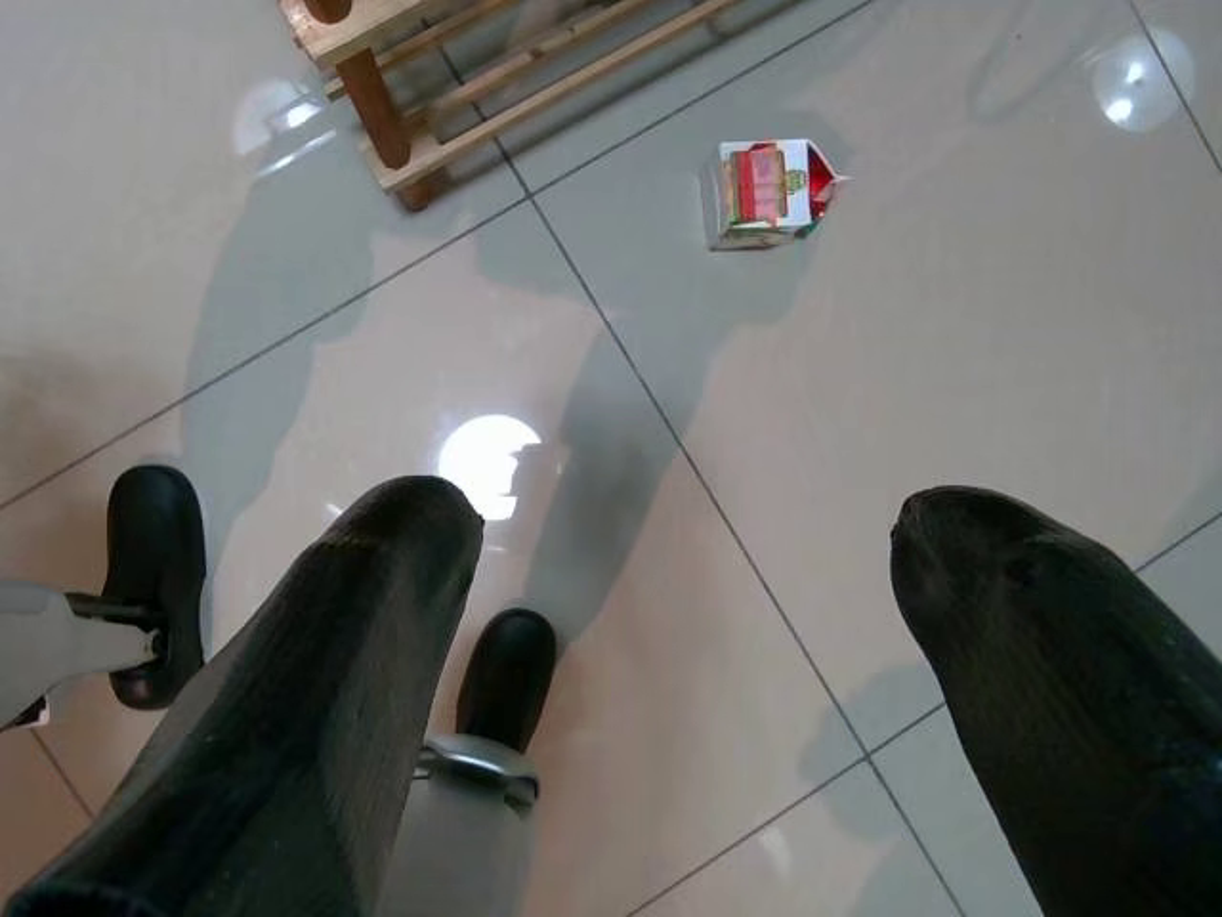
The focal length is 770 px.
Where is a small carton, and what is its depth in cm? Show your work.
Pixel: (766, 190)
Edges: (704, 196), (835, 191)
Apparent size = √((835 − 704)² + (196 − 191)²) = 131 px
True size ≈ 11.0 cm
Depth = focal length × true size ÷ apparent size = 770 × 11.0 ÷ 131 = 64.7 cm
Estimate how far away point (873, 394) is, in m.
0.691
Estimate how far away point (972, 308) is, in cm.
70.1
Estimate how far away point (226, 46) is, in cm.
63.2
